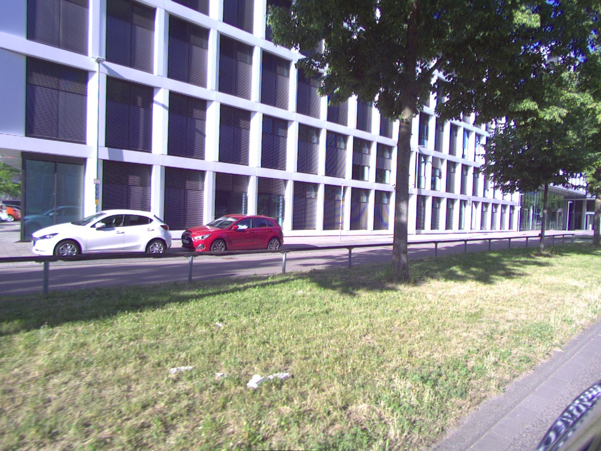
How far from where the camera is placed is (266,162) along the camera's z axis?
69.5 feet

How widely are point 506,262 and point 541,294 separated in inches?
212

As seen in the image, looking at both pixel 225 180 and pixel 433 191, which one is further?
pixel 433 191

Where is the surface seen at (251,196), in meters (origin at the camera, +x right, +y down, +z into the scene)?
(-2.68, -1.51, 20.28)

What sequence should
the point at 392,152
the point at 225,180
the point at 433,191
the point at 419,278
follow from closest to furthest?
1. the point at 419,278
2. the point at 225,180
3. the point at 392,152
4. the point at 433,191

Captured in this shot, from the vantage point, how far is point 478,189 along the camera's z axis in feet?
131

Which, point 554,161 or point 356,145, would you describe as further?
point 356,145

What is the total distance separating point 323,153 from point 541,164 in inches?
475

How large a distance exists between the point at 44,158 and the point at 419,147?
2644 centimetres

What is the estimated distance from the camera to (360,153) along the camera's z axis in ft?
88.0

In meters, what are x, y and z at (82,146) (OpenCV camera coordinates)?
(-8.75, -3.03, 14.52)

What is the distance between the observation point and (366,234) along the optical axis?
2721 centimetres

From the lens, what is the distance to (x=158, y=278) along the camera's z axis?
8.67 metres

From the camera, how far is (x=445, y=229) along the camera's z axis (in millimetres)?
35107

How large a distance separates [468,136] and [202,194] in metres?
30.7

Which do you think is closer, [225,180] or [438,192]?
[225,180]

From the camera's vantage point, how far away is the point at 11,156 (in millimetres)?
13312

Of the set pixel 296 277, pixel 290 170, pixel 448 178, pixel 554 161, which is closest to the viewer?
pixel 296 277

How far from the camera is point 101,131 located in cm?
1503

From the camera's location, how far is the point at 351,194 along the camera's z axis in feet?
84.8

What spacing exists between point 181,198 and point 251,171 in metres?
4.22

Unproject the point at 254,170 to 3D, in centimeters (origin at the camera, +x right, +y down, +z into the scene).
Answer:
(-253, -291, 2027)

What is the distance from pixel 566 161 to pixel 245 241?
12093mm
